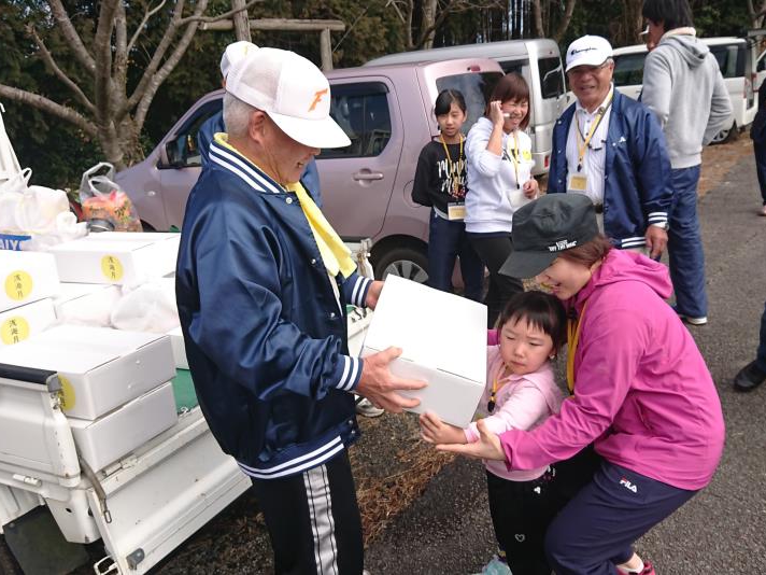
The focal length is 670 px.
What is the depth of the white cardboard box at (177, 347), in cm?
279.3
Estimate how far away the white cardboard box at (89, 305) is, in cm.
283.2
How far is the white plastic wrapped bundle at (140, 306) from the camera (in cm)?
280.5
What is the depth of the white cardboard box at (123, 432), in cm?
208.2
